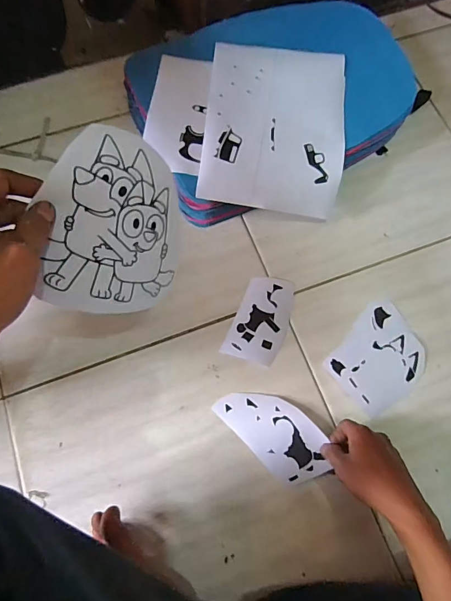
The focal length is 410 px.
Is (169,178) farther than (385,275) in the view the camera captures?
No

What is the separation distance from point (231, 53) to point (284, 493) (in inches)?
26.04

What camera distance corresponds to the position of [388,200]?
2.112 feet

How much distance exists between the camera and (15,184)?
301 millimetres

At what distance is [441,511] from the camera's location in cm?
51.4

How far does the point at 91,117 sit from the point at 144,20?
17.8 cm

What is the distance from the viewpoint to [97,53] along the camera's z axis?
28.17 inches

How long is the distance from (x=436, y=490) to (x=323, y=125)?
1.744ft

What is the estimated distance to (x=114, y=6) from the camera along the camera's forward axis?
2.113 feet

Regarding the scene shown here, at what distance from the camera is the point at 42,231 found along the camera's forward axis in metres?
0.30

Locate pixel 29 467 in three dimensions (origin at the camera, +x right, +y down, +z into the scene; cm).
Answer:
(-24.7, 21.0, 51.4)

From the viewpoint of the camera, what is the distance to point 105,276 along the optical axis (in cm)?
36.2

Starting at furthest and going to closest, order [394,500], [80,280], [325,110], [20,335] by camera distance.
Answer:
[325,110] > [20,335] > [394,500] > [80,280]

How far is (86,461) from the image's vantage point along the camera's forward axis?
51.8 cm

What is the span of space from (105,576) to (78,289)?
257mm

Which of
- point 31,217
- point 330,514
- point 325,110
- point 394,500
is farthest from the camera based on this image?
point 325,110

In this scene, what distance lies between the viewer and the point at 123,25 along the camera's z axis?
0.67 m

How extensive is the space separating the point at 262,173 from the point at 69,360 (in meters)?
0.38

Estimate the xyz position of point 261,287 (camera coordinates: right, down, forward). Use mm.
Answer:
(53, -19, 600)

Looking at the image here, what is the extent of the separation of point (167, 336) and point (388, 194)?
412 mm

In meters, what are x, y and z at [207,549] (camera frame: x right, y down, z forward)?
(-0.022, 0.302, 0.493)

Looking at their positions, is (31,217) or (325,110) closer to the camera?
(31,217)

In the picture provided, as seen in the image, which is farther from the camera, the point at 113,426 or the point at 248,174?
the point at 248,174
